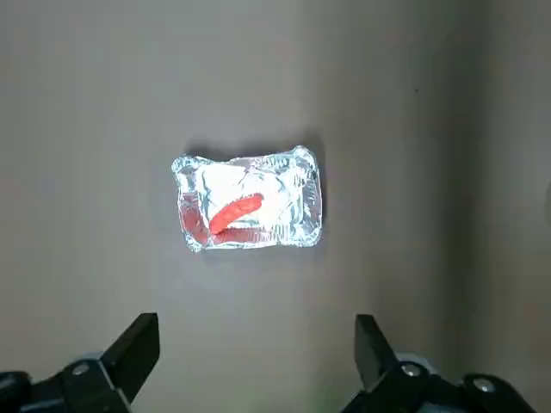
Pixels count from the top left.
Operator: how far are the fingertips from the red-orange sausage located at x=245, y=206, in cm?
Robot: 40.2 cm.
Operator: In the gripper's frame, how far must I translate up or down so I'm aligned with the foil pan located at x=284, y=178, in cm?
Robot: 5.4 cm up.
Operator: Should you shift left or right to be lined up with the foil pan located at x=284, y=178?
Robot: Right.
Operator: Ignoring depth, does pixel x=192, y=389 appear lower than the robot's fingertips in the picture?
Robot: Yes.
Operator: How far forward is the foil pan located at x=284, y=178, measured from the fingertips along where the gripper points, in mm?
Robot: 397 mm.
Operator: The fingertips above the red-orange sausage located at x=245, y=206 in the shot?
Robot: No.
